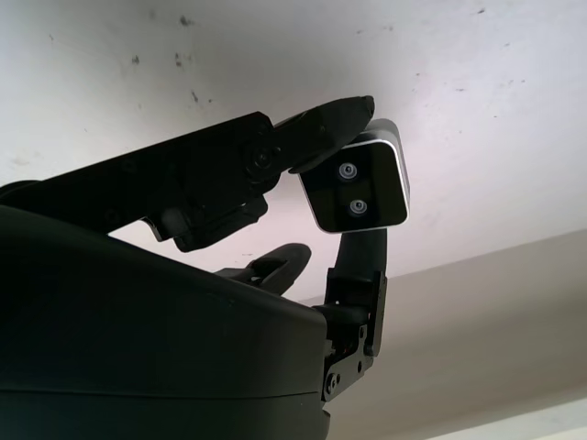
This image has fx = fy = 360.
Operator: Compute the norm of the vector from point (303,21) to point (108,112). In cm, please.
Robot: Approx. 11.1 centimeters.
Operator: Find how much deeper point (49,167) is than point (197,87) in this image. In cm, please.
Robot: Approx. 3.0 centimeters.
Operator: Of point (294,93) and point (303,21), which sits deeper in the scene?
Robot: Point (294,93).
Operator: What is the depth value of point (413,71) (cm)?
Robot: Approx. 20.0 centimeters.
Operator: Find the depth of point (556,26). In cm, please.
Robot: Approx. 19.1 centimeters.
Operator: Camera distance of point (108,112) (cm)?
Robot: Approx. 18.9 centimeters.
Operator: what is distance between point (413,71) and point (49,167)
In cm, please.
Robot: Approx. 22.1 centimeters.
